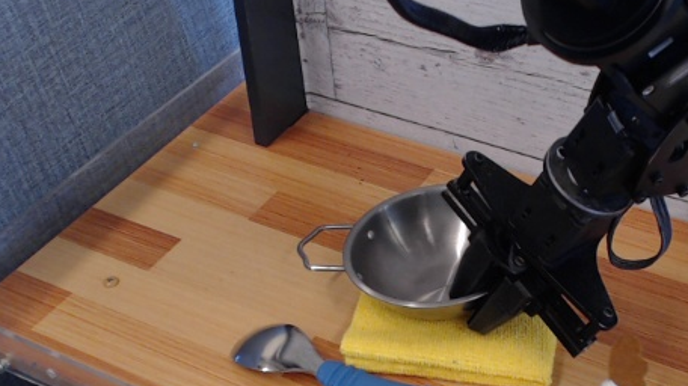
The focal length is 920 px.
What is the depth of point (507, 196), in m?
0.413
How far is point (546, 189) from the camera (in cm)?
38.1
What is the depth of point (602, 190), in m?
0.361
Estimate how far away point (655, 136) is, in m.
0.348
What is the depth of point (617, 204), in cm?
37.1
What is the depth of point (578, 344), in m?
0.412
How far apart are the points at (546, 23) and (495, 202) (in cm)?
15.2
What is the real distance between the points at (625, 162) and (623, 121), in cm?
1.5
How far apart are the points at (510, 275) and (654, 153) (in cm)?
11.2
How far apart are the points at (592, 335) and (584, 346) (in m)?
0.007
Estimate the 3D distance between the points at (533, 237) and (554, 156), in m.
0.041
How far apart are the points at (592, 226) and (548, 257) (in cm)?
2.3
